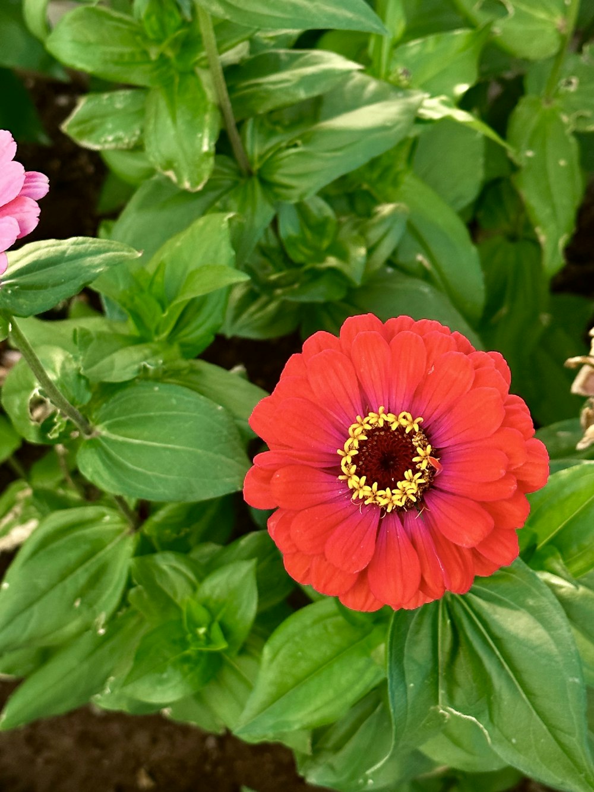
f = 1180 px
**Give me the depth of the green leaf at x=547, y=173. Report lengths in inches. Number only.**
17.7

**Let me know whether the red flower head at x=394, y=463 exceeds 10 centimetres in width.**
no

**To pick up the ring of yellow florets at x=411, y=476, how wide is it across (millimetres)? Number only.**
24

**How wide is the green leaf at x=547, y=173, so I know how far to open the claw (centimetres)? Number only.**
2.5

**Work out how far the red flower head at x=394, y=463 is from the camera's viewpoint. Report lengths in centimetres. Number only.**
28.6

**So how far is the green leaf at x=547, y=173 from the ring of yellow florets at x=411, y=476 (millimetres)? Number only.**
208

